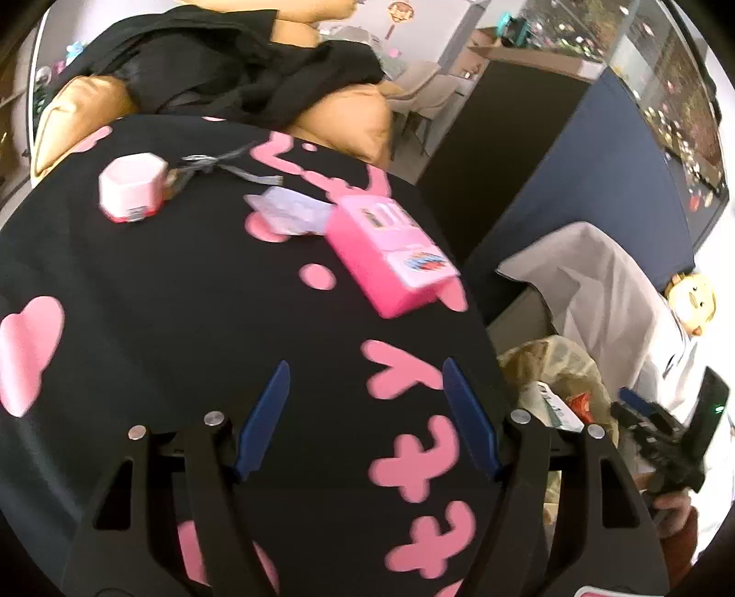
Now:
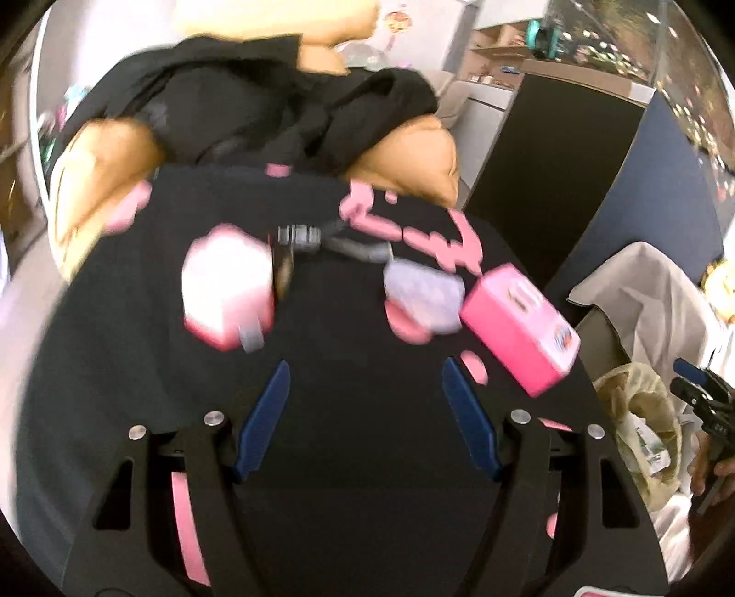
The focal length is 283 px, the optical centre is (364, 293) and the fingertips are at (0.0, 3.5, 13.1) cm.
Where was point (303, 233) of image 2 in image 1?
[200, 156]
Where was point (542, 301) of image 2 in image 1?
[409, 226]
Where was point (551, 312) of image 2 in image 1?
[419, 240]
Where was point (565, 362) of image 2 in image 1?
[415, 281]
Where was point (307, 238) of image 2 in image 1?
[202, 159]
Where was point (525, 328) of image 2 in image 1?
[371, 240]
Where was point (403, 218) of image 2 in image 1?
[311, 162]
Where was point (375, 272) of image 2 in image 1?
[256, 191]
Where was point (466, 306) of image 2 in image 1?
[329, 224]
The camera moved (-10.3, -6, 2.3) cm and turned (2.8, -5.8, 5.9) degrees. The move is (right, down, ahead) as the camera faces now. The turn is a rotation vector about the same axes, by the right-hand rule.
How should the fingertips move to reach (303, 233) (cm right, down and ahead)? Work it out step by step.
Match in image 1: (200, 156)
Lens distortion: too large to triangulate
Depth ≈ 22.7 cm
Right of the camera ≈ -5.1 cm
Down from the camera ≈ -5.0 cm
From the fingertips = (right, down, depth) - fingertips = (-5.1, -5.0, 22.7) - (0.0, 3.5, 13.1) = (-5.1, -8.5, 9.6) cm
Is that point where the fingertips would close? no
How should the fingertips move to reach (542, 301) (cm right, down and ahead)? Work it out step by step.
Match in image 1: (409, 226)
Lens distortion: too large to triangulate
Depth ≈ 22.8 cm
Right of the camera ≈ 16.7 cm
Down from the camera ≈ 0.7 cm
From the fingertips = (right, down, depth) - fingertips = (16.7, 0.7, 22.8) - (0.0, 3.5, 13.1) = (16.7, -2.8, 9.7) cm
Is that point where the fingertips would close? no
